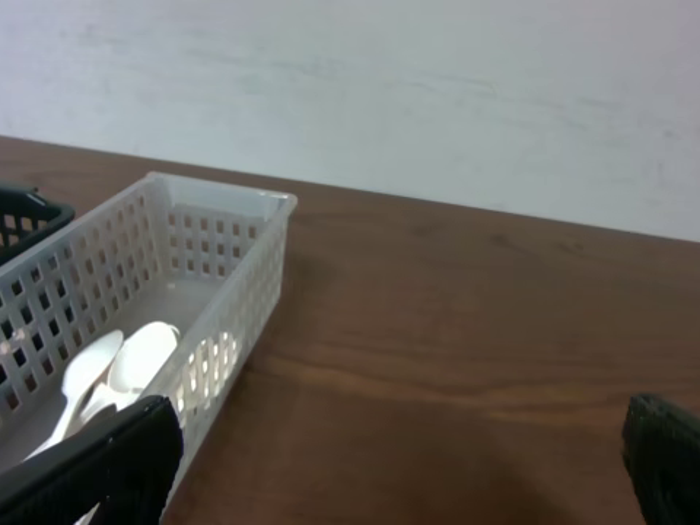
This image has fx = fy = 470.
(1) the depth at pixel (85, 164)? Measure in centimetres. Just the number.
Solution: 61.7
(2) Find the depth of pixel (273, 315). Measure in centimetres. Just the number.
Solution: 39.0
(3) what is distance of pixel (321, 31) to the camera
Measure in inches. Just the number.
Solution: 20.9
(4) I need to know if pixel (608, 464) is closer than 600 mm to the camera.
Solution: Yes.
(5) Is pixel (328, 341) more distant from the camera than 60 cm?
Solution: No.
